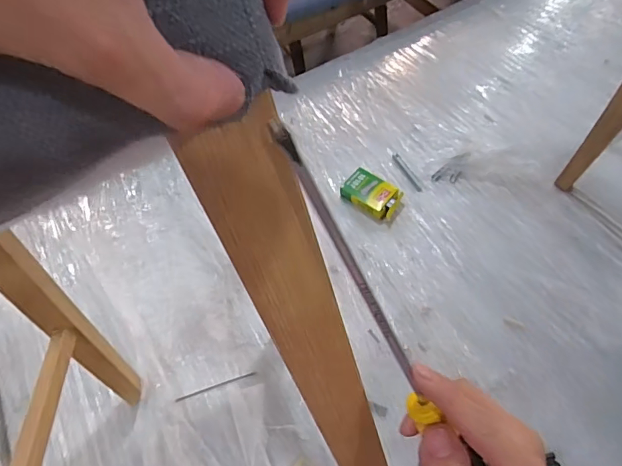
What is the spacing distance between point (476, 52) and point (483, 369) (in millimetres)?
895

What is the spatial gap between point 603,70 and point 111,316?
1295mm

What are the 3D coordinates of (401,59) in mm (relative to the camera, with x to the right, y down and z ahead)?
(257, -493, 1282)

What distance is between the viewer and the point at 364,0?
1.340 m

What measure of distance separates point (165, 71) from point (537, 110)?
1189 millimetres

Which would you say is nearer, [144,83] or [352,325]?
[144,83]

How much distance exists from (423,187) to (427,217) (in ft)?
0.267

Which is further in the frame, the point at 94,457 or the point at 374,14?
the point at 374,14

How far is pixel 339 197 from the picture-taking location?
1.037 m

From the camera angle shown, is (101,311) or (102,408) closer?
(102,408)

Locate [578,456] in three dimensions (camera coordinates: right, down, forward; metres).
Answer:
(0.435, 0.364, 0.716)

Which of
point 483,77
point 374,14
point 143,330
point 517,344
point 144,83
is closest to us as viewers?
point 144,83

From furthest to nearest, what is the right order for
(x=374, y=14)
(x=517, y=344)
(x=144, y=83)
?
(x=374, y=14) > (x=517, y=344) > (x=144, y=83)

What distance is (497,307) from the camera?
85.2 centimetres

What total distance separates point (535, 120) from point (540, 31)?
0.396 meters

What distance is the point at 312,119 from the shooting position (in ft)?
3.866

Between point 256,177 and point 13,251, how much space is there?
53.2 centimetres

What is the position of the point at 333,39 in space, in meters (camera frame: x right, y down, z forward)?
(0.117, -0.978, 2.307)

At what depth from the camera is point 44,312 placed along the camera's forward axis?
65.2 centimetres

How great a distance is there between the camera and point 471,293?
34.38 inches

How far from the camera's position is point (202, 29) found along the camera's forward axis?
152mm

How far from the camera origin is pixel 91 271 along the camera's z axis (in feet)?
3.256

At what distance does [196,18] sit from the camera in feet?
0.492
